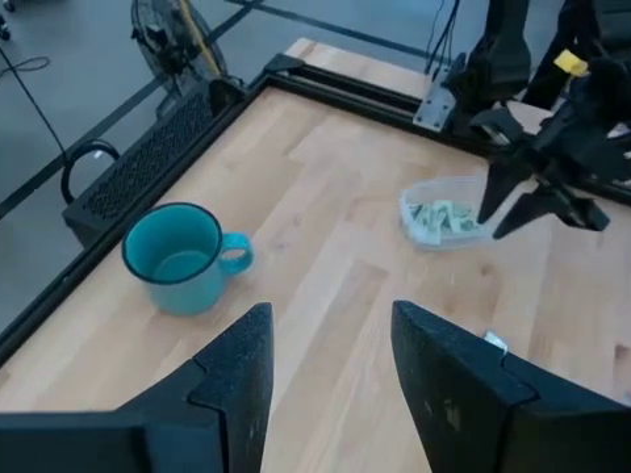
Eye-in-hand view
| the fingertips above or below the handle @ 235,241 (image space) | Below. |
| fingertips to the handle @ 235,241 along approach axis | 38 cm. |
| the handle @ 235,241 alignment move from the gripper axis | Left 8 cm; down 12 cm. |
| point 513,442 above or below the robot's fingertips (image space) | Below. |
